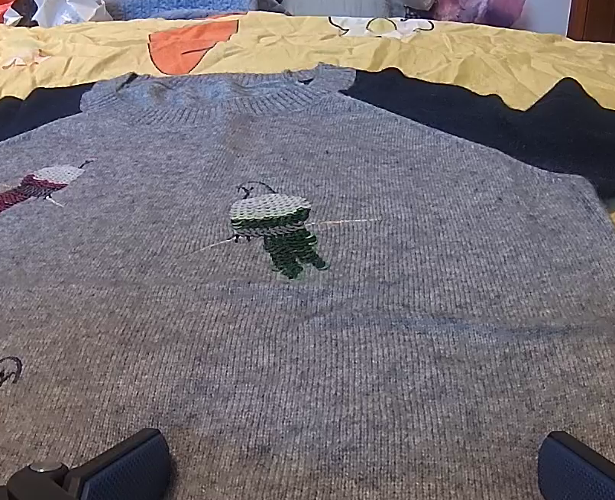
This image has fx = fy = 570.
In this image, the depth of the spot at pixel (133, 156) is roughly 30 cm.
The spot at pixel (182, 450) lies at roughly 14 cm from the camera.
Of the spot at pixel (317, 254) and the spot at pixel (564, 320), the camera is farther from the spot at pixel (317, 254).
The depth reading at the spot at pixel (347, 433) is 14 cm.
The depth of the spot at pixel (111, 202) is 26 cm.
